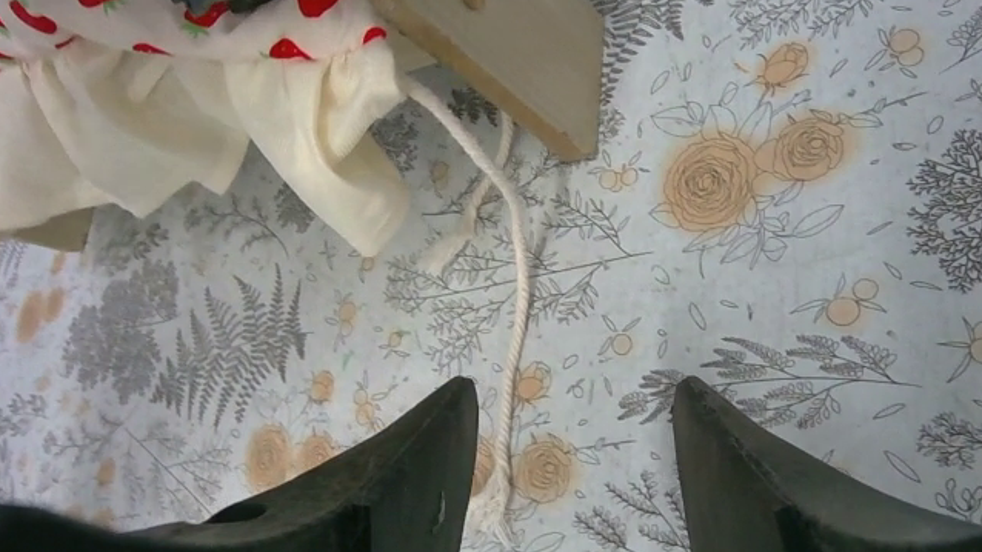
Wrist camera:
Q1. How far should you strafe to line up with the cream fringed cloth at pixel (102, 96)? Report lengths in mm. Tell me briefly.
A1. It comes to 191 mm left.

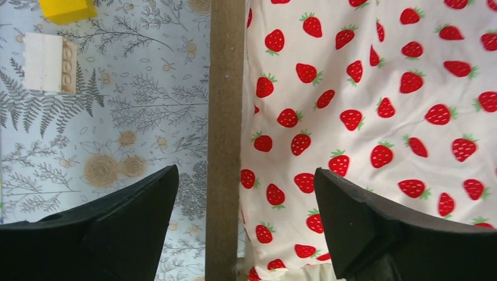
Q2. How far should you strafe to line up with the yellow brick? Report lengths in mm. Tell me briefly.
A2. It comes to 214 mm left.

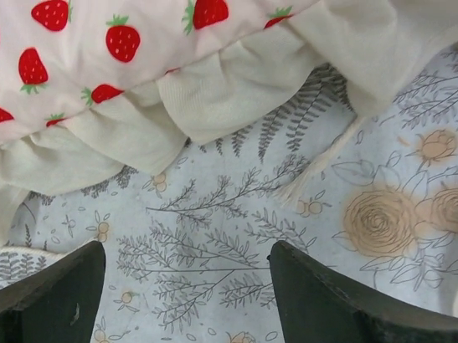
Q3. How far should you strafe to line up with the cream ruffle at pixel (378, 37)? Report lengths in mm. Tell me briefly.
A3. It comes to 82 mm right.

